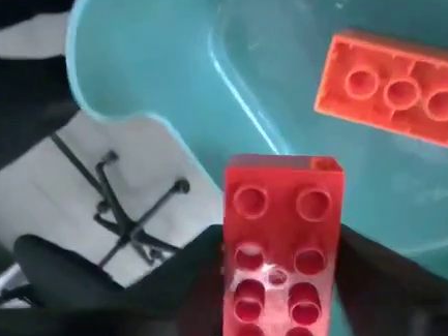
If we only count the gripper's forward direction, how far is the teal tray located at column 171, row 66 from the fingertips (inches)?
2.9 in.

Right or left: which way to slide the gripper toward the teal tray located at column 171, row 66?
Left.

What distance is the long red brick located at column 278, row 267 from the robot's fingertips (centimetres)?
1.8 cm.

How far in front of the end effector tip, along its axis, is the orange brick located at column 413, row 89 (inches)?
1.3 in.

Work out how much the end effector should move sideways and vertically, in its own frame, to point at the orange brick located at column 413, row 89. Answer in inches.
2.0 in to the right / 1.7 in up.

